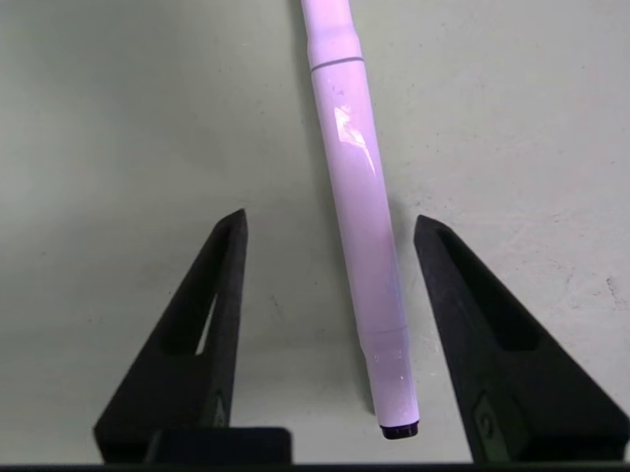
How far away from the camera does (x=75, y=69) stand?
0.436ft

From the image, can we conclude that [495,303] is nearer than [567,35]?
Yes

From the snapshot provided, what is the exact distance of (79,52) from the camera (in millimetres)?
132

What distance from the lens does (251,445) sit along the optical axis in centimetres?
6.1

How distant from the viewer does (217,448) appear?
0.200 ft

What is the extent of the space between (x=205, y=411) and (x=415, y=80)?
115 mm

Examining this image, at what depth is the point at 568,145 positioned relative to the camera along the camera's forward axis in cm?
14.0

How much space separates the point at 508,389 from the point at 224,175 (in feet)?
0.331

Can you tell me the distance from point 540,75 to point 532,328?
0.293 ft

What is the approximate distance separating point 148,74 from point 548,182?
135 mm

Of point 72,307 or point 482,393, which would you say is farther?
point 72,307

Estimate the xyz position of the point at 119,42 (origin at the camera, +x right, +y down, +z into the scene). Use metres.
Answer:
(-0.063, -0.062, 0.133)

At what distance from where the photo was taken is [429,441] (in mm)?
148

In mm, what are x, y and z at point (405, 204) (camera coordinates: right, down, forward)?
(30, -10, 140)

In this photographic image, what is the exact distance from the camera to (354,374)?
145 millimetres

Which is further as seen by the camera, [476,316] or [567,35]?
[567,35]

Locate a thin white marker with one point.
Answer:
(366, 216)

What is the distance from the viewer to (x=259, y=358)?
5.65 inches
